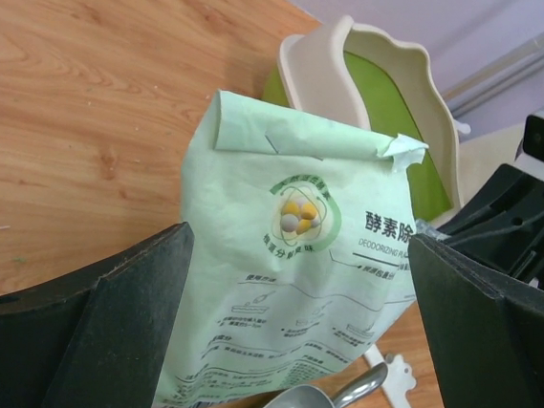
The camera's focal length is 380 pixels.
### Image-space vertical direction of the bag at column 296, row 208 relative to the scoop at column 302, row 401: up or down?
Up.

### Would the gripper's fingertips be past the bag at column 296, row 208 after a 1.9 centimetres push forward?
No.

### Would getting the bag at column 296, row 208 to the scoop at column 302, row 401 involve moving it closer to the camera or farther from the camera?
Farther.

